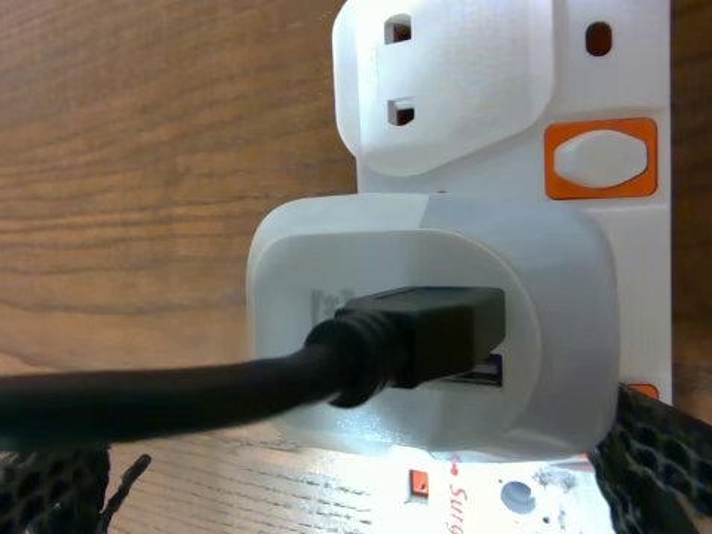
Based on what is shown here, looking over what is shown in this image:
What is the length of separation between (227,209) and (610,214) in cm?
11.6

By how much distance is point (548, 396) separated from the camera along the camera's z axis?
0.075 metres

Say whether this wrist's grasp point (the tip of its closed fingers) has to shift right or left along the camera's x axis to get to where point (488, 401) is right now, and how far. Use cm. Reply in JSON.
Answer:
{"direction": "right", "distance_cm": 2.6}

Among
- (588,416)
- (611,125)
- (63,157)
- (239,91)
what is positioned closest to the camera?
(588,416)

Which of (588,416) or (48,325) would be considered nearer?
(588,416)

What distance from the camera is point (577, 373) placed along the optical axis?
0.242 feet

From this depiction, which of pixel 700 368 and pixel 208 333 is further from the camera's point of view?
pixel 208 333

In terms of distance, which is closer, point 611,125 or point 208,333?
point 611,125

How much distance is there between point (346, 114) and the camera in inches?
4.41

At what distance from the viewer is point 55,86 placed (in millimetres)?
194

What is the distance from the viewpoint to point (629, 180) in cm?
9.9

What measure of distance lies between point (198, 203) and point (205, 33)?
0.059 metres

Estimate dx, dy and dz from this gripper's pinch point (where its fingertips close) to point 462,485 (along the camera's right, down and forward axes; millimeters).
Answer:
(30, 17, 20)

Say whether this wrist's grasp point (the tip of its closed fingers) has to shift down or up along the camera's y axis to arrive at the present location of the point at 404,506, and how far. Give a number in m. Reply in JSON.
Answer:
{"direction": "down", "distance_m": 0.026}

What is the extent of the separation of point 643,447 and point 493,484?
4.4 cm

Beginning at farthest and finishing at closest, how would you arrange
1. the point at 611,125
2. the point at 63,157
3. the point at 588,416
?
the point at 63,157 → the point at 611,125 → the point at 588,416

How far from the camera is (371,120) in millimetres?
110

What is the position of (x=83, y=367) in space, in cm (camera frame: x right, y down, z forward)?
(-11.8, 4.3, 20.1)

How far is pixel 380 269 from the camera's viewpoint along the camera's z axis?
0.265ft

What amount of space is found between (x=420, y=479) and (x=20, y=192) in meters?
0.209

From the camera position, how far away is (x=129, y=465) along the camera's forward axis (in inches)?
7.65

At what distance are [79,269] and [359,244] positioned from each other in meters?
0.164

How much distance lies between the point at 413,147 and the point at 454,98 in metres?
0.013

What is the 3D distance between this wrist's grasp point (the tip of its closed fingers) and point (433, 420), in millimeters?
25

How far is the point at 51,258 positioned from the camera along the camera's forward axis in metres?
0.204

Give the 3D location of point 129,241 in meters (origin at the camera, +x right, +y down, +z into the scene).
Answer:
(-0.089, -0.010, 0.184)

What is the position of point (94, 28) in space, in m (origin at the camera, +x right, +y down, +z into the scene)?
(-0.104, -0.094, 0.183)
